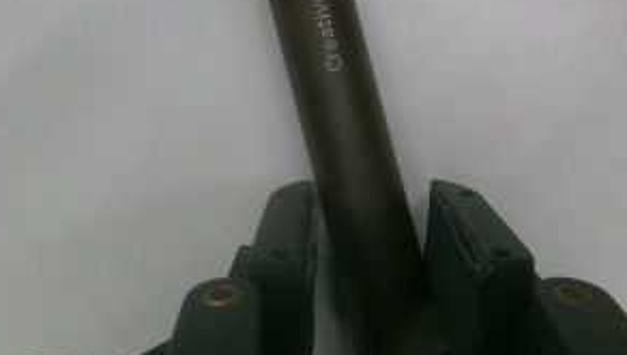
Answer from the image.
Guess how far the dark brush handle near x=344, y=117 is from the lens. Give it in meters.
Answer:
0.084 m
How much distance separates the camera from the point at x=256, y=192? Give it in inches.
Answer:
4.5 in
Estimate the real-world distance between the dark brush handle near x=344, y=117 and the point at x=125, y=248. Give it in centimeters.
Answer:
6.2 cm
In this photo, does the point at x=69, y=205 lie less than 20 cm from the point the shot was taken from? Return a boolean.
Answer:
true
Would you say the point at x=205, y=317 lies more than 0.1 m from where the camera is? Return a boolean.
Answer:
false
